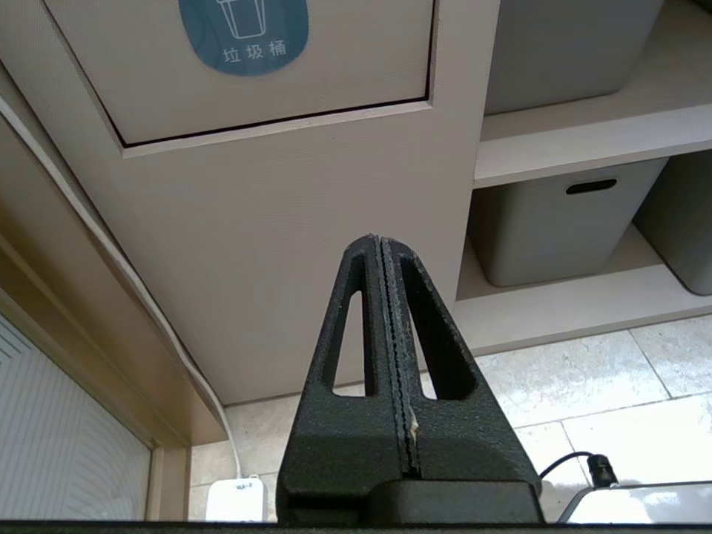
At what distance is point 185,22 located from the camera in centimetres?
39.2

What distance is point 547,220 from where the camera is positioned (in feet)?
2.642

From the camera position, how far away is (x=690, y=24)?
0.770 m

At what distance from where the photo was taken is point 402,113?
0.481 m

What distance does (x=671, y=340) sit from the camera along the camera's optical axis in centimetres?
91.2

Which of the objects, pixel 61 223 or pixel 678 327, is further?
pixel 678 327

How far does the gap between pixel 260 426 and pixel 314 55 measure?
2.210 feet

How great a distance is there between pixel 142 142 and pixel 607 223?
2.420 ft

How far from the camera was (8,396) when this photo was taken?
0.454 m

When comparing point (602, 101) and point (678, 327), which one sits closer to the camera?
point (602, 101)

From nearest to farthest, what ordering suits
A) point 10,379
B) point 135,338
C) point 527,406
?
point 10,379, point 135,338, point 527,406

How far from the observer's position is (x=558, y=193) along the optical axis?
76.2cm

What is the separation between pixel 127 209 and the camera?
51.5 centimetres

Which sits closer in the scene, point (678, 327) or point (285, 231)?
point (285, 231)

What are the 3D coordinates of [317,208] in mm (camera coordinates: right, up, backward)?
(-46, 68, -556)

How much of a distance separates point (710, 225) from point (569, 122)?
40.1 cm

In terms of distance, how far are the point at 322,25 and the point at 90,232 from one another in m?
0.309

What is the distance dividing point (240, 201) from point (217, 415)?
0.464 metres

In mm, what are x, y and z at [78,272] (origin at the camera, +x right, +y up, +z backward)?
(-309, -6, -521)

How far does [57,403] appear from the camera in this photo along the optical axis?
531mm

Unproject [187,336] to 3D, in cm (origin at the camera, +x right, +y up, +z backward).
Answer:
(-25.4, -10.4, -70.9)

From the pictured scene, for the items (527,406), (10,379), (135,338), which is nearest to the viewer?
(10,379)

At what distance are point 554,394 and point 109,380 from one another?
2.361 ft
